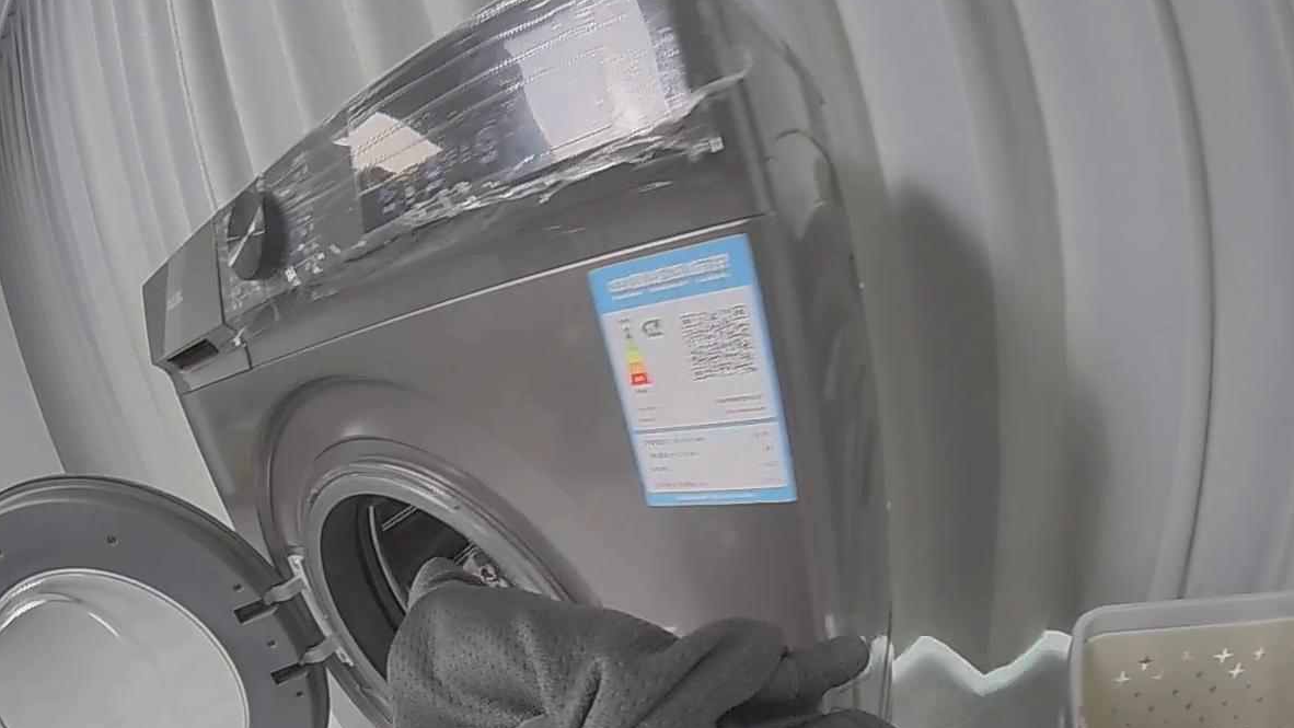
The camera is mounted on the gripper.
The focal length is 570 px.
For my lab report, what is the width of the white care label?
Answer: 6.6 cm
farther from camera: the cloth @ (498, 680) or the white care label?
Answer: the white care label
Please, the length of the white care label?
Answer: 10.9 cm
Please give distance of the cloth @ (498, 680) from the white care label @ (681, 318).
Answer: 16.6 cm
